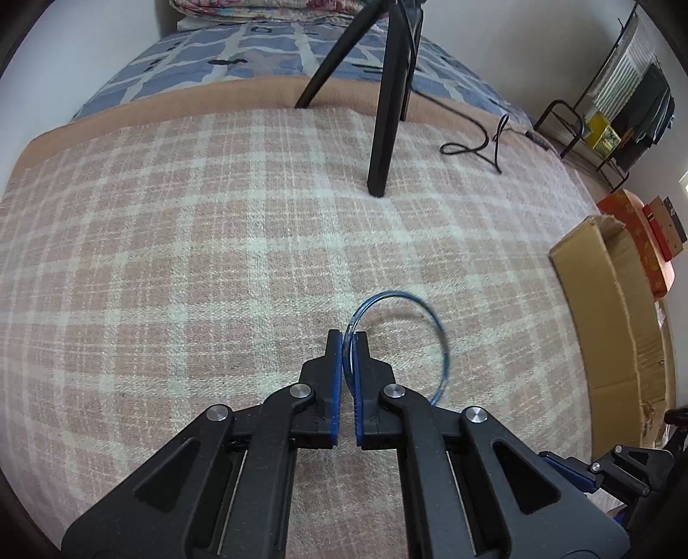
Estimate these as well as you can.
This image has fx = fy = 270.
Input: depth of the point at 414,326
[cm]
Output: That's 14.9 centimetres.
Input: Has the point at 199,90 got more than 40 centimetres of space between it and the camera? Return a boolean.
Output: false
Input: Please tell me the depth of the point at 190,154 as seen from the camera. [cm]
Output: Depth: 17.4 centimetres.
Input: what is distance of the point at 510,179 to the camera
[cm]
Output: The camera is 25.7 centimetres from the point at 510,179.
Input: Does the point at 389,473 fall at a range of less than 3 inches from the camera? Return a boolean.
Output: false
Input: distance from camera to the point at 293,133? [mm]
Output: It's 207 millimetres away.
